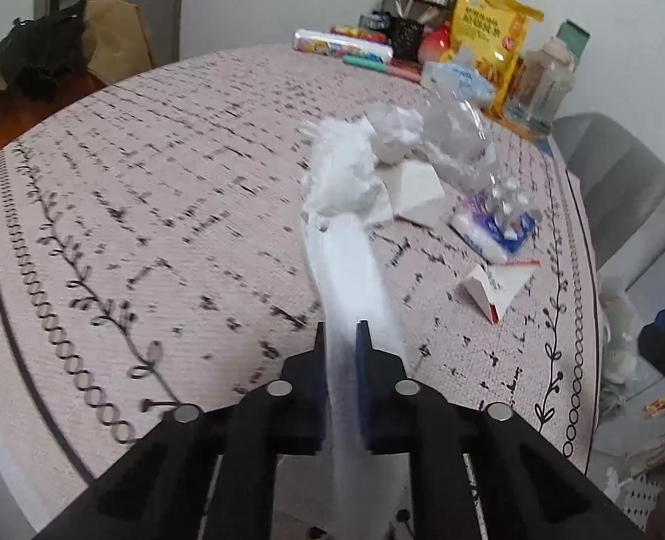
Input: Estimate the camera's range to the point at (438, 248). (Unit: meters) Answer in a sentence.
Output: It's roughly 0.197 meters from the lens.
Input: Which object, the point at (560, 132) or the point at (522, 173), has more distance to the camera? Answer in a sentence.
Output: It's the point at (560, 132).
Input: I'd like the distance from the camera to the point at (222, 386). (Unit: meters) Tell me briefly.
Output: Estimated at 0.118 meters.
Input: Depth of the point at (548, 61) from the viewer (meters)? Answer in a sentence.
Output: It's 0.367 meters away.
